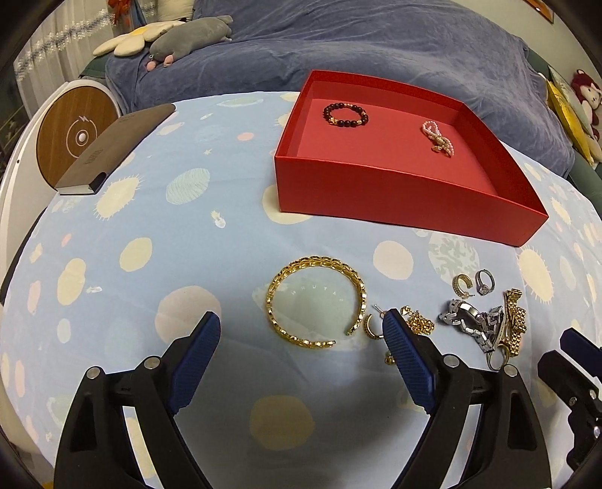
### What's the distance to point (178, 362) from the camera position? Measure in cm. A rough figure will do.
7 centimetres

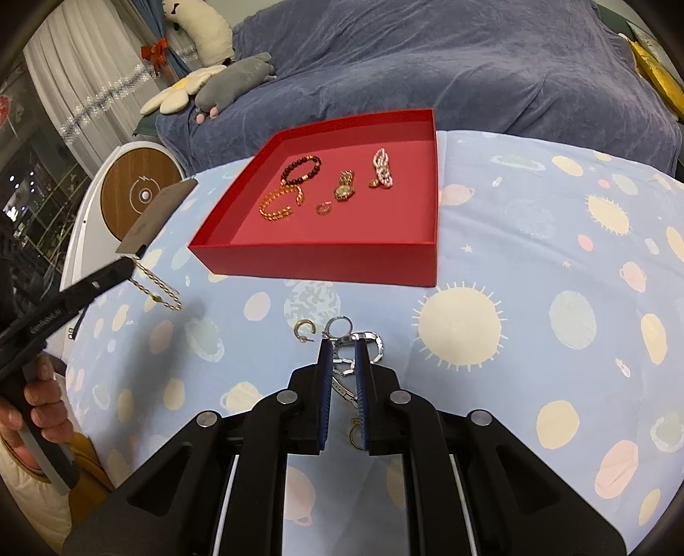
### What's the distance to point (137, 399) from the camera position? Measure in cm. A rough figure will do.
21 centimetres

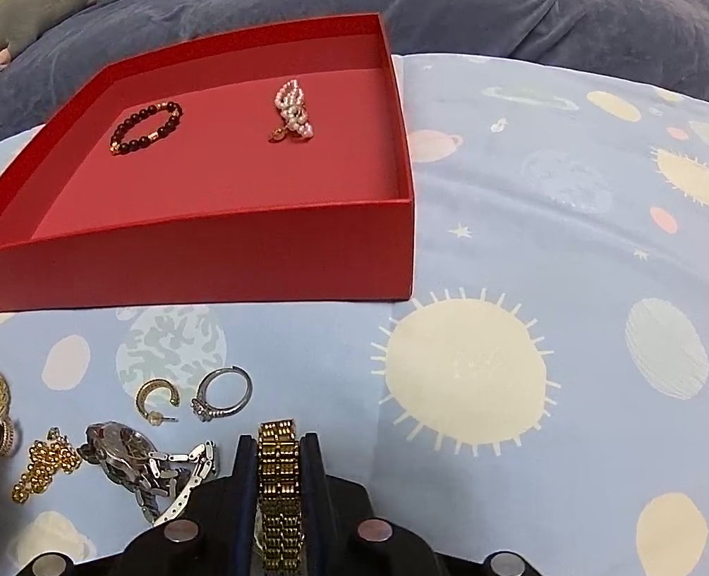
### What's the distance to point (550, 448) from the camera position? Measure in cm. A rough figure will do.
13 centimetres

